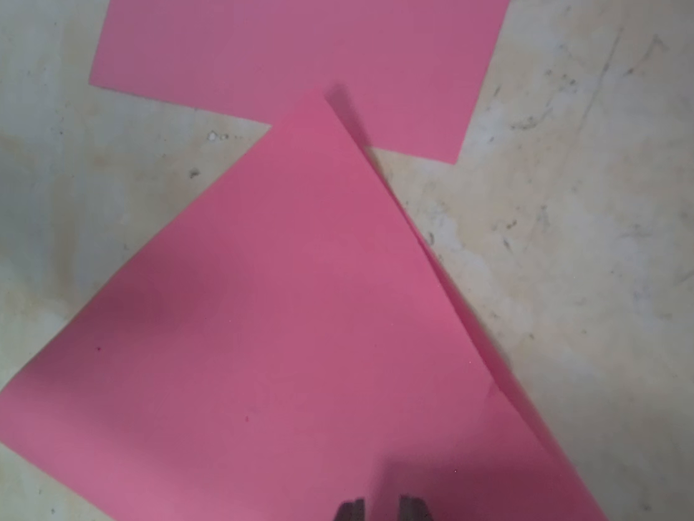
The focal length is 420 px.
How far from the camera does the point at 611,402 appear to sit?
74 millimetres

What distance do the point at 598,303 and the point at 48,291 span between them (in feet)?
0.68

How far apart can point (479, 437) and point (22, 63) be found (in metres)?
0.28

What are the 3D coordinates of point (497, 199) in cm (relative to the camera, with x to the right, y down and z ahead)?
(3.4, -1.3, 9.2)

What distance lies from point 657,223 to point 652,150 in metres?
0.01

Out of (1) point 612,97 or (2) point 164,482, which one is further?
(2) point 164,482

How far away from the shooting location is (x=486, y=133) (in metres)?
0.10

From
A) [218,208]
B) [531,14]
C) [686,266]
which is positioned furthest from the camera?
[218,208]

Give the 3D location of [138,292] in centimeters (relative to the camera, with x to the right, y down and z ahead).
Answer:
(-7.2, 1.1, 15.3)

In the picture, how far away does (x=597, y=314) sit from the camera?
0.08 metres

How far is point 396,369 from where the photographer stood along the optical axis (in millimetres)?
98

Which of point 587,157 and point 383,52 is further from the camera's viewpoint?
point 383,52

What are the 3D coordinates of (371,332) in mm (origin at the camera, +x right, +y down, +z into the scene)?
(7, 17, 104)

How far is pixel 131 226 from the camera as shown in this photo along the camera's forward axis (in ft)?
0.54

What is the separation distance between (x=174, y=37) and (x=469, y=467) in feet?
0.55

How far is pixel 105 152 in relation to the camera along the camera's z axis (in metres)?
0.18

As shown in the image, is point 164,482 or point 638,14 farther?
point 164,482

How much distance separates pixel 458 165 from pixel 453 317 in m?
0.03

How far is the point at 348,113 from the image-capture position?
0.12 metres

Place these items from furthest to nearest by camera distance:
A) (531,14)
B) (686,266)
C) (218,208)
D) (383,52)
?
(218,208)
(383,52)
(531,14)
(686,266)

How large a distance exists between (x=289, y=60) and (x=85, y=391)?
12.6 centimetres

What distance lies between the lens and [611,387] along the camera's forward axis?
75mm

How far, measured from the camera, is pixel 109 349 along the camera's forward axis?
15.5 cm
